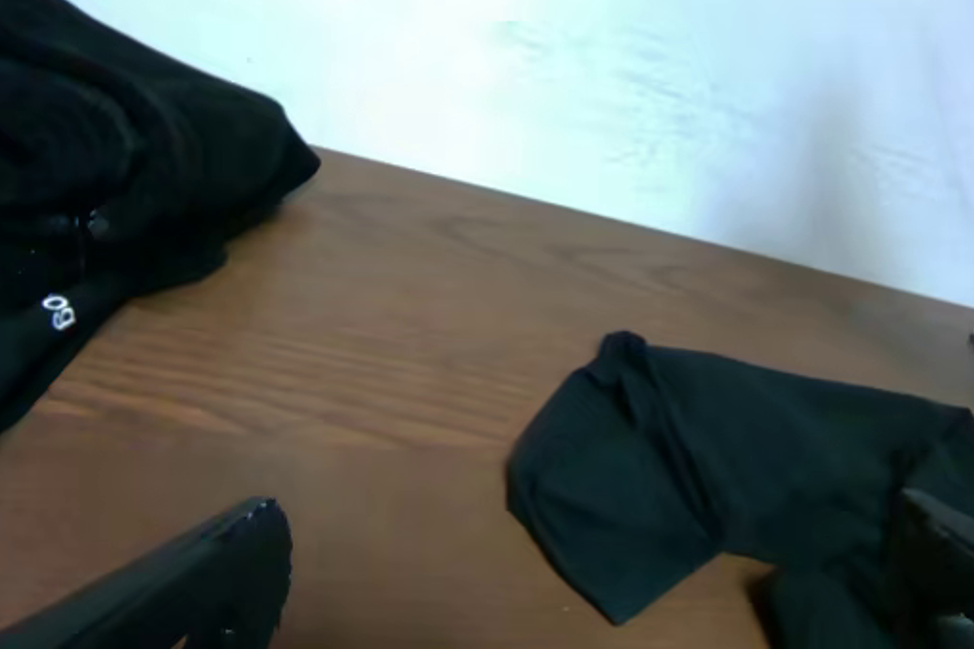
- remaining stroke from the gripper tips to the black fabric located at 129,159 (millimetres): 242
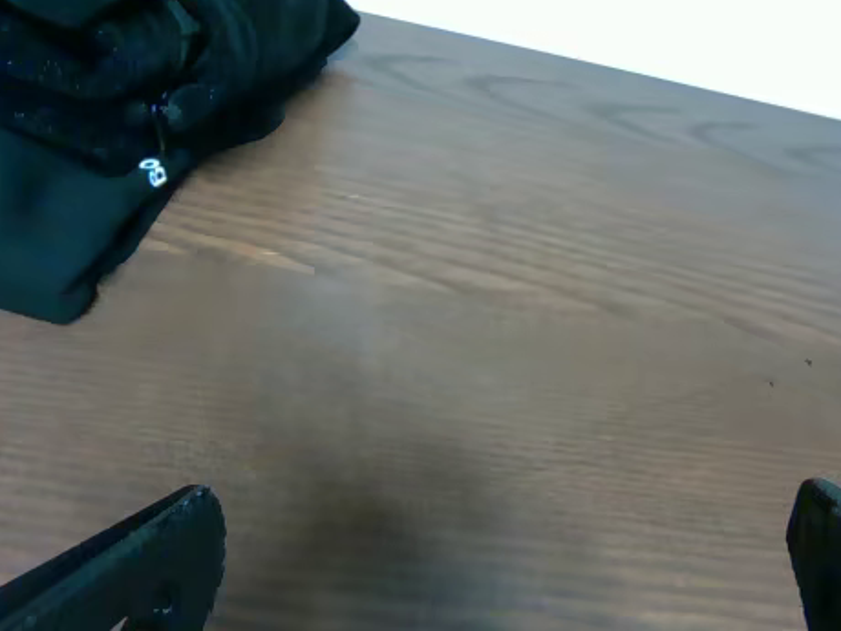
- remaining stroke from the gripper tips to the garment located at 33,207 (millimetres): 178
